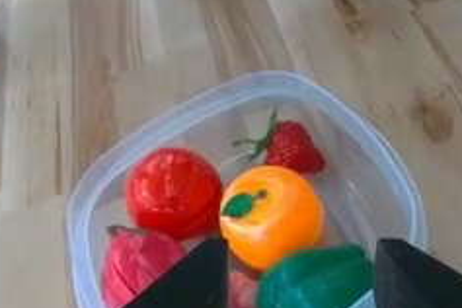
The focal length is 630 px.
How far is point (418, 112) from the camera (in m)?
0.38
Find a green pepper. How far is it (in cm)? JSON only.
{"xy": [318, 281], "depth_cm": 27.2}
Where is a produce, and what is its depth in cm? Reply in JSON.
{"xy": [271, 203], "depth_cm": 29.3}
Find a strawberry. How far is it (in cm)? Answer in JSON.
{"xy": [287, 147], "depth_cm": 36.0}
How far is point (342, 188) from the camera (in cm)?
36.2
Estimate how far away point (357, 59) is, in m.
0.42
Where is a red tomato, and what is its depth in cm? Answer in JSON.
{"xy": [176, 182], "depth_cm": 32.7}
